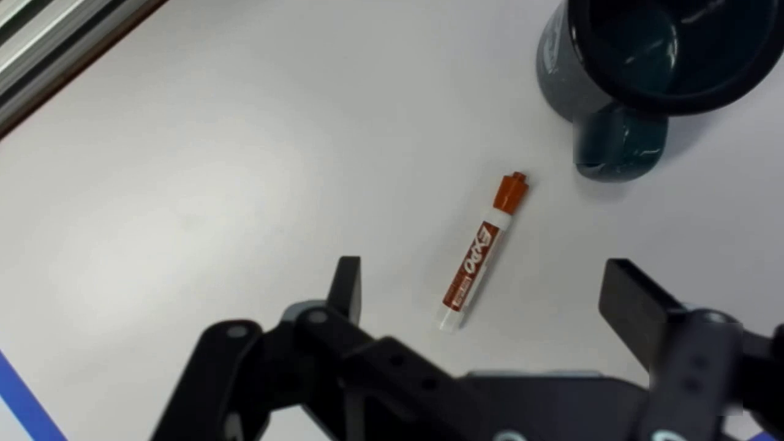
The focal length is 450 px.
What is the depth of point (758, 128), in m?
0.30
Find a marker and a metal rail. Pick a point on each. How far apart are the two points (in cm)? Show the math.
Marker: pixel (478, 255), depth: about 31.7 cm
Metal rail: pixel (48, 55), depth: about 32.0 cm
Offset across the image: about 33.6 cm
Depth offset = 32.0 - 31.7 = 0.3 cm
Straight-line distance = sqrt(offset across the image^2 + depth offset^2) = sqrt(33.6^2 + 0.3^2) = 33.6 cm
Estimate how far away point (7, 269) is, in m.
0.35
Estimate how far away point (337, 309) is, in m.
0.12
